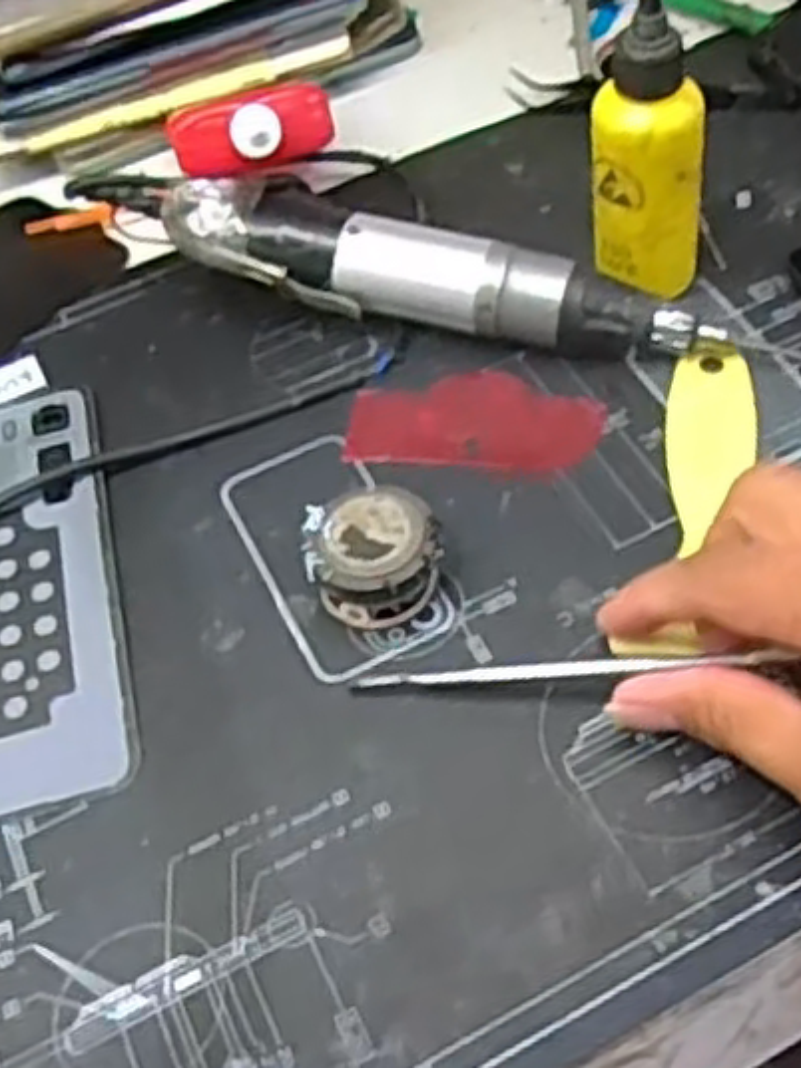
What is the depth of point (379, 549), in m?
0.372
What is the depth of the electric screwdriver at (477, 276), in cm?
43.9
